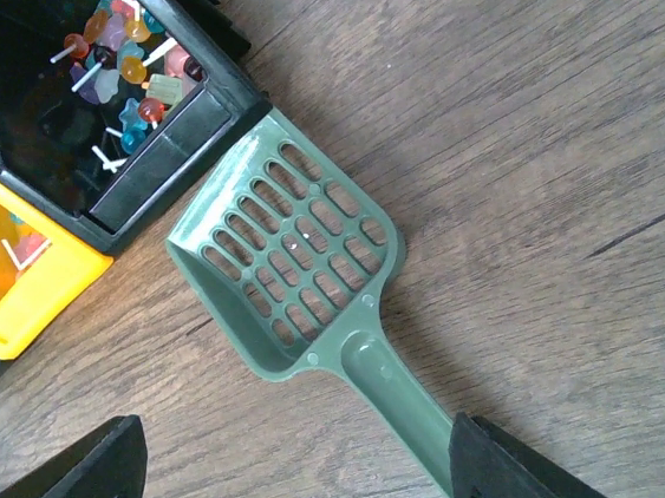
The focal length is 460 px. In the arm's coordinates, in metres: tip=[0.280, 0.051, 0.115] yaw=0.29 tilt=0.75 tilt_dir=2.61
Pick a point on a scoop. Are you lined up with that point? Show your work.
Scoop: at (289, 254)
Where the gripper would land, going straight down: (422, 389)
Offset right in the image ≈ -0.067 m
Offset up in the image ≈ 0.055 m
Image right, in the arm's axes = (cos(yaw), sin(yaw)) = (cos(0.29), sin(0.29)) = (0.958, 0.286)
Image up, in the arm's axes = (-sin(yaw), cos(yaw)) = (-0.286, 0.958)
Move = offset right × image right + offset up × image up = -0.067 × (0.958, 0.286) + 0.055 × (-0.286, 0.958) = (-0.080, 0.034) m
Target = tip + move = (0.280, 0.051) + (-0.080, 0.034) = (0.200, 0.085) m
Length of the move = √((-0.080)² + 0.034²) = 0.087 m
Lined up (within 0.02 m)? 0.087 ≥ 0.02, so no
